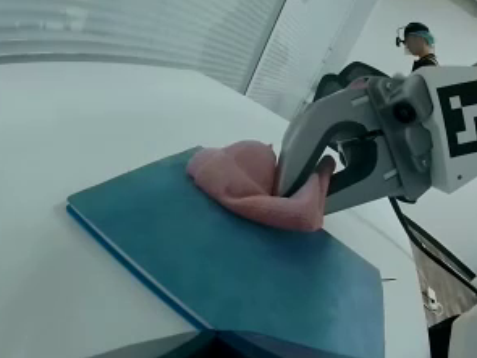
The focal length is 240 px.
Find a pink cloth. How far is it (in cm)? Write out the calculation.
Position in the image: (238, 174)
Edges: (189, 168), (325, 196)
Span in pixels = √((325 - 189)² + (196 - 168)²) = 139 px
True span ≈ 10.6 cm
Distance = focal length · true span / span in pixels = 240 · 10.6 / 139 = 18.3 cm
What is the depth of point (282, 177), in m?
0.19
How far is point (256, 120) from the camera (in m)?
0.46
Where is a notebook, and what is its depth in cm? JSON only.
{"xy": [228, 271], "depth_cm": 14.3}
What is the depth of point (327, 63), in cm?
173.5
